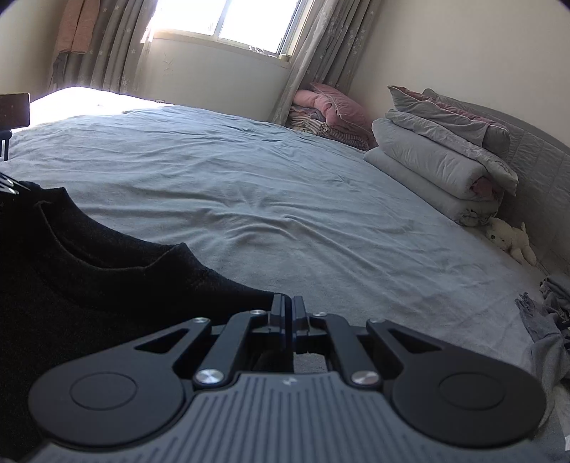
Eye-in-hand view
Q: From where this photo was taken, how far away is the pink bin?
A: can't see any pink bin
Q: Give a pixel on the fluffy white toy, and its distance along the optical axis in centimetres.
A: (x=509, y=239), 80.6 cm
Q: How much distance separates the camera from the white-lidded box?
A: not in frame
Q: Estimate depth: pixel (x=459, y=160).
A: 83.9 cm
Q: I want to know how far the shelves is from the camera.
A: can't see any shelves
